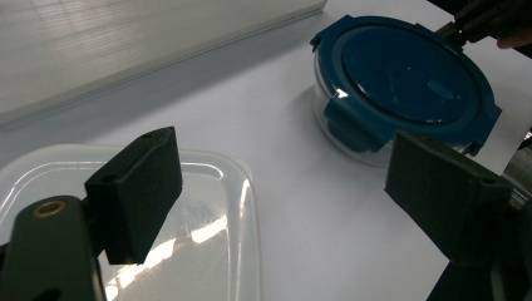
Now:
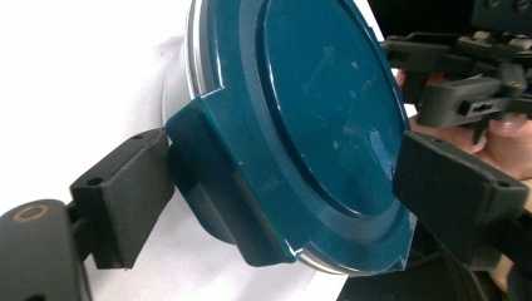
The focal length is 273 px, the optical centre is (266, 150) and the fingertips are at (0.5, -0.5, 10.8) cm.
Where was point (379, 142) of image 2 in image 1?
[437, 85]
